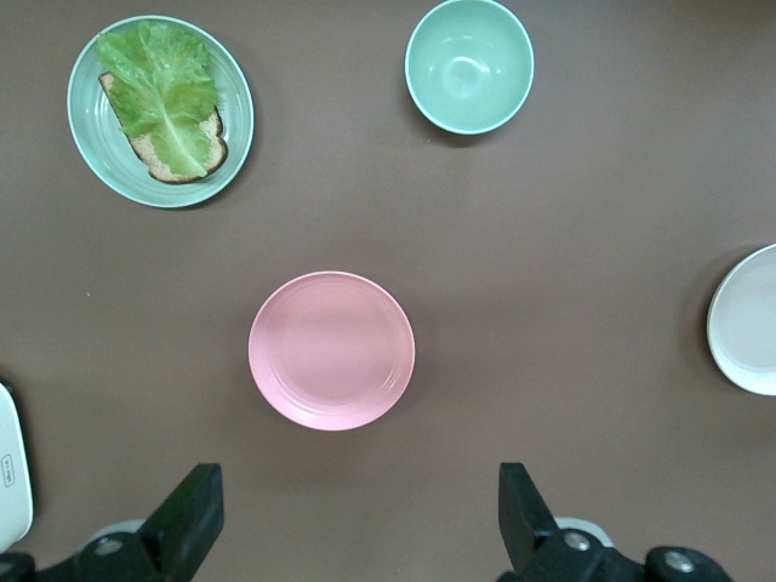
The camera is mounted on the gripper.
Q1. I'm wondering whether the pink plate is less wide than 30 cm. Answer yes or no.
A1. yes

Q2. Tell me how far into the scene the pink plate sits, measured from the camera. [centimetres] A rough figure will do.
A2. 58 cm

